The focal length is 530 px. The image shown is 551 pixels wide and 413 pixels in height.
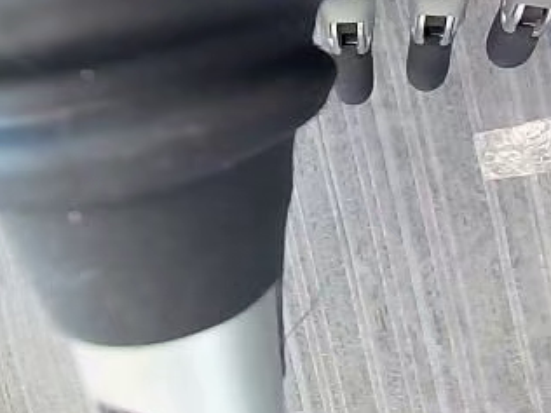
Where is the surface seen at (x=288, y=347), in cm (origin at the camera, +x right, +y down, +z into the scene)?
(2.0, 18.8, 72.8)

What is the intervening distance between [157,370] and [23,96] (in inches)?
1.37

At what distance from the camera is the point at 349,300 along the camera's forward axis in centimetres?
66.7

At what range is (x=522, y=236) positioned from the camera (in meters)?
0.553

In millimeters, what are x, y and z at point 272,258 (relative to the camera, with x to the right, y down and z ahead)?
(0, 7, 70)

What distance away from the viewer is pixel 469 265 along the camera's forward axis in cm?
58.8

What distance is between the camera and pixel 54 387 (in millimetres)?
950

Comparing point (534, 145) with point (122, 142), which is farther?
point (534, 145)

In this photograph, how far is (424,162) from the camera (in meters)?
0.577

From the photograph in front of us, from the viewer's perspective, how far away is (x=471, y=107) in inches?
21.21

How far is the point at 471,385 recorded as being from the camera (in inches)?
24.73

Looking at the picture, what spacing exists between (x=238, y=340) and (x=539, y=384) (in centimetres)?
63.1

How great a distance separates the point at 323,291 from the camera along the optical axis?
680mm

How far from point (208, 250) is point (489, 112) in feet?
1.757

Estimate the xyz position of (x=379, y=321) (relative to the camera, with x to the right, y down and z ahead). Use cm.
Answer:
(13.0, 14.1, 65.7)

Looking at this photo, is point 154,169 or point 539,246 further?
point 539,246

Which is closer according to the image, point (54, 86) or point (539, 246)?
point (54, 86)

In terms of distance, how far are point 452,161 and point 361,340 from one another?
260 mm

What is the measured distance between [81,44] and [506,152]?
1.822ft

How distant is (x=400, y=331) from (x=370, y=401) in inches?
4.43

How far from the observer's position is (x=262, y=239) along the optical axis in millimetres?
67
